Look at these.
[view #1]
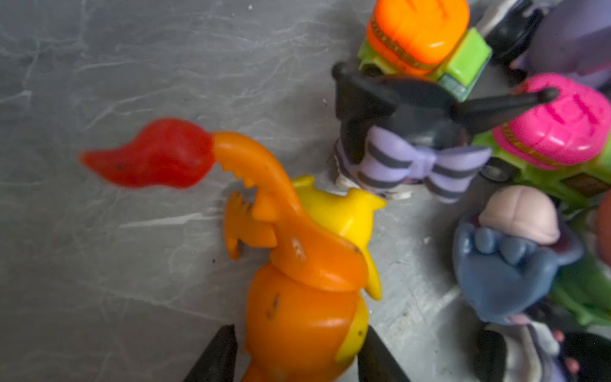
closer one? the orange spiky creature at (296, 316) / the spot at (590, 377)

the orange spiky creature at (296, 316)

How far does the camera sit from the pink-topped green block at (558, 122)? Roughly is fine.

0.09m

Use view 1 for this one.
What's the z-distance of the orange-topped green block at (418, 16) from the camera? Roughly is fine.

0.09m

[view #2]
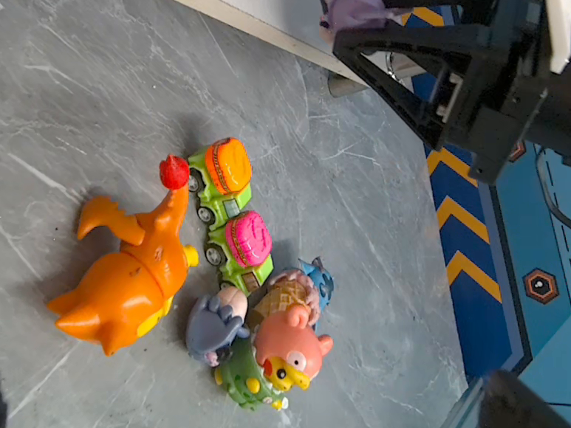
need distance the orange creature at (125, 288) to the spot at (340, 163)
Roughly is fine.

0.33m

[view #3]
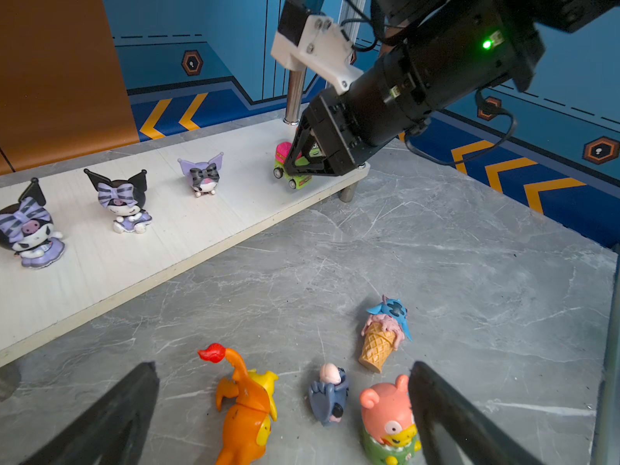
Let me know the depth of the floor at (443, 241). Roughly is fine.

0.44m

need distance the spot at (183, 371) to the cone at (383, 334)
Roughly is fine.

0.20m

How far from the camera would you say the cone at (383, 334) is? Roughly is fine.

0.27m

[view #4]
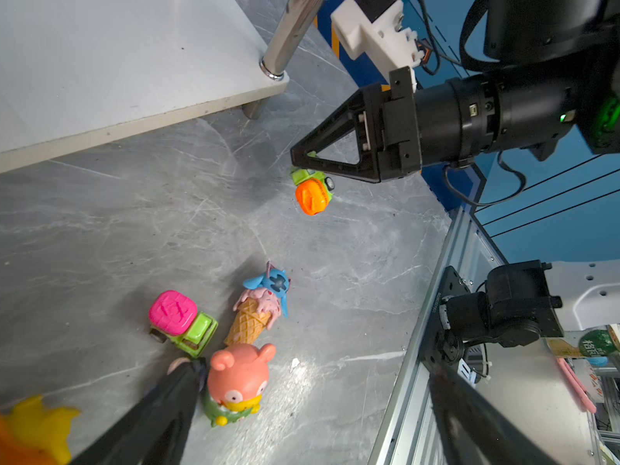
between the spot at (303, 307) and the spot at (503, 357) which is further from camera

the spot at (503, 357)

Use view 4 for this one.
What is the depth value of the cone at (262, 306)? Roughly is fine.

0.22m

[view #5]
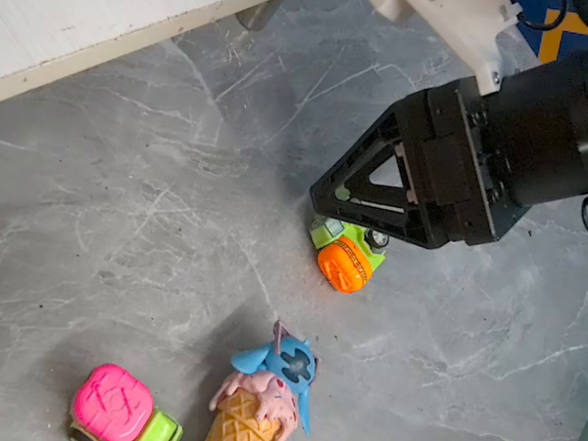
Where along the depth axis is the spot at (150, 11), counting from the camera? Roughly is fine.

0.25m

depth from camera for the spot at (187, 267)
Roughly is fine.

0.29m

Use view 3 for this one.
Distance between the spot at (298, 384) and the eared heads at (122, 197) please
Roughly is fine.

0.23m

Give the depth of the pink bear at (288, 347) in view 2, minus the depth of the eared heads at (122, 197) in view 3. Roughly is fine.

0.08m

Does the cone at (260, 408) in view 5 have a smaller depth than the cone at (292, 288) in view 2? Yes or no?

yes

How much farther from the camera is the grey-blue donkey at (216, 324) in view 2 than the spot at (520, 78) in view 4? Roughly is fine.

0.11m

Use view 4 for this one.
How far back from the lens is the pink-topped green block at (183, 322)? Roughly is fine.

0.19m

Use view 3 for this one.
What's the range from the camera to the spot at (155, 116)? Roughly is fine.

0.50m

